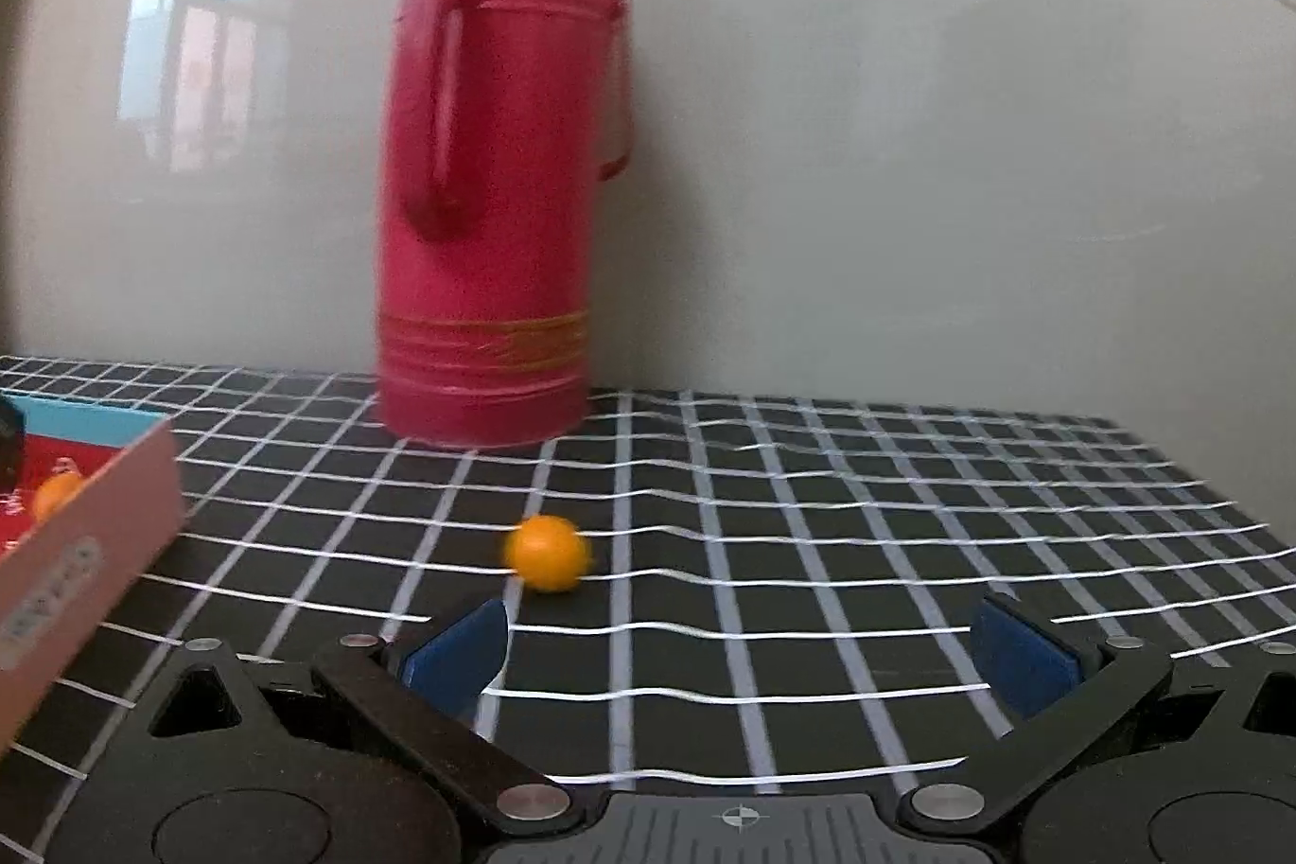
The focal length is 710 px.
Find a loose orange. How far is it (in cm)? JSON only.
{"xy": [548, 553], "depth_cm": 27.7}
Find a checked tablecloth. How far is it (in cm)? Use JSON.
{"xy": [930, 531], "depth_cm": 37.9}
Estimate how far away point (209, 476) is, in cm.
31.5
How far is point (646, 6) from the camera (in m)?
0.461
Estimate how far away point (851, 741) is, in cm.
22.5
